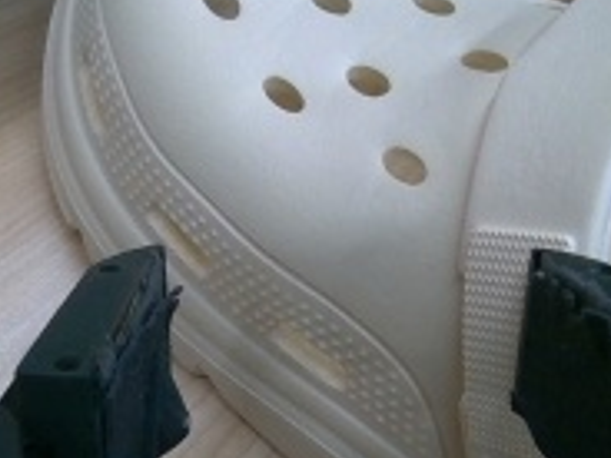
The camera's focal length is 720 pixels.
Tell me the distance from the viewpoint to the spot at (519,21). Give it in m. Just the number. 0.147
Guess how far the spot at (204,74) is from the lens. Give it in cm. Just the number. 14.1
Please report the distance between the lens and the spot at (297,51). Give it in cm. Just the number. 14.4
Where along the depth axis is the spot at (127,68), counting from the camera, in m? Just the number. 0.146
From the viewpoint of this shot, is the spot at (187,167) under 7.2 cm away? no
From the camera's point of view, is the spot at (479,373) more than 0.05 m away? yes
